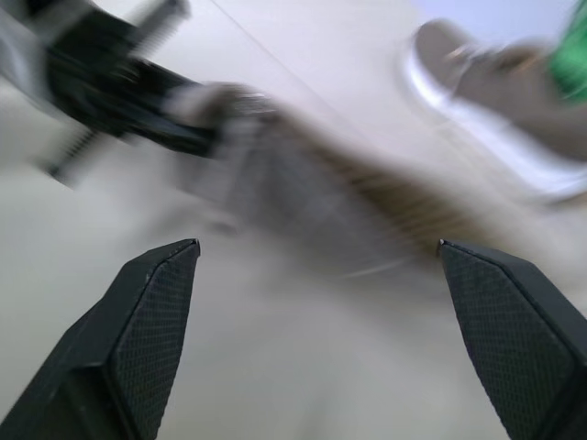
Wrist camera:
Query: The point at [447, 108] and the point at [149, 344]: which of them is farther from the lens?
Result: The point at [447, 108]
Query: I'd like to know the distance between the point at [91, 64] and the point at [122, 65].
Result: Approximately 13 mm
Query: Who's farther from the camera here, the point at [506, 148] or the point at [170, 256]?
Result: The point at [506, 148]
Query: Distance from the point at [447, 108] to the point at [448, 156]?
Result: Approximately 88 mm
Query: Tell me how far into the scene the point at [448, 156] sits, measured from the camera.
Result: Approximately 372 mm
Query: How far is the point at [122, 65] from where the picture was taken?
Result: Approximately 165 mm
